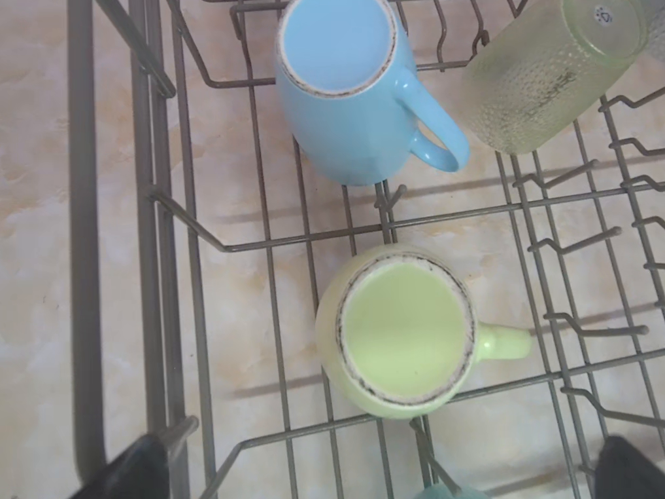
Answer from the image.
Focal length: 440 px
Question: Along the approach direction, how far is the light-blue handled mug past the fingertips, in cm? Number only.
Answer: 14.0

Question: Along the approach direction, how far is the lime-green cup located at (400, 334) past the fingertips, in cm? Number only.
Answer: 7.5

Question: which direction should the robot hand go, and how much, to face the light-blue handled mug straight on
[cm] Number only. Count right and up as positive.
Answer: (-0.7, +4.0)

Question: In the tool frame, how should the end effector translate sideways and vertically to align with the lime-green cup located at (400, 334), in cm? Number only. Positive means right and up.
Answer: (+1.1, -3.3)

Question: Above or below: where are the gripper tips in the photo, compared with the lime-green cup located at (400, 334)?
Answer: below

